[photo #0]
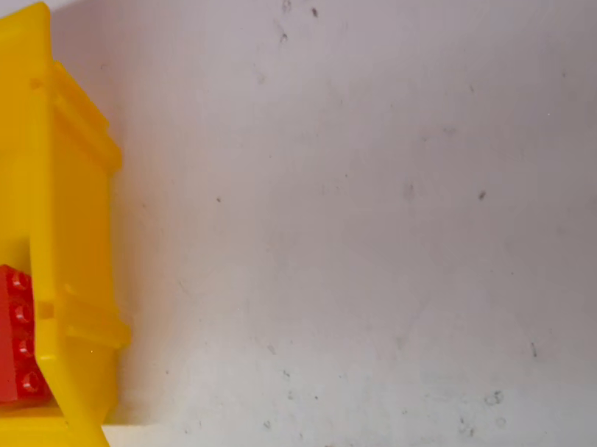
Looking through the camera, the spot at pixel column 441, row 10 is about 267 mm away.
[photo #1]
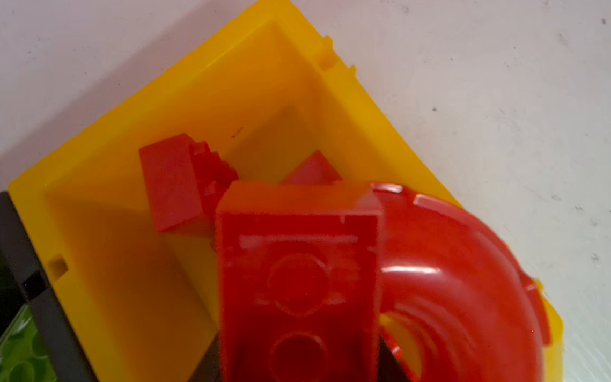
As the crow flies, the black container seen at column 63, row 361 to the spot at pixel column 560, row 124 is 242 mm.
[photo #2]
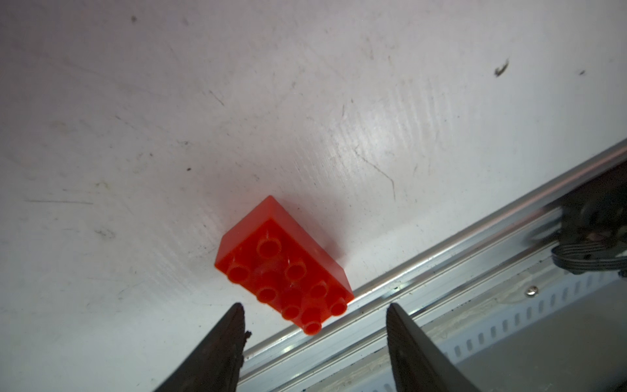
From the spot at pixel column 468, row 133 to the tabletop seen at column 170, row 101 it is 132 mm.
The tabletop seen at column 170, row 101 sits 80 mm from the camera.
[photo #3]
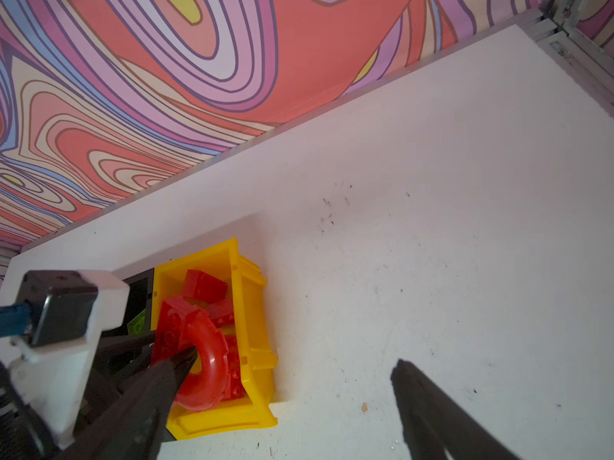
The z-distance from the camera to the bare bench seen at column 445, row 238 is 304 mm.
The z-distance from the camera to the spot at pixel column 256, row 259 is 365 mm.
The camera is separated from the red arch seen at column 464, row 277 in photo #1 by 85 mm.
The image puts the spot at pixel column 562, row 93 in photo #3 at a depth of 327 mm.
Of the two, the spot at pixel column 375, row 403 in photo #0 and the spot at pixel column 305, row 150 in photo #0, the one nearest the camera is the spot at pixel column 375, row 403 in photo #0.
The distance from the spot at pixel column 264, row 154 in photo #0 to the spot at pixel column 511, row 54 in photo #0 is 104 mm.
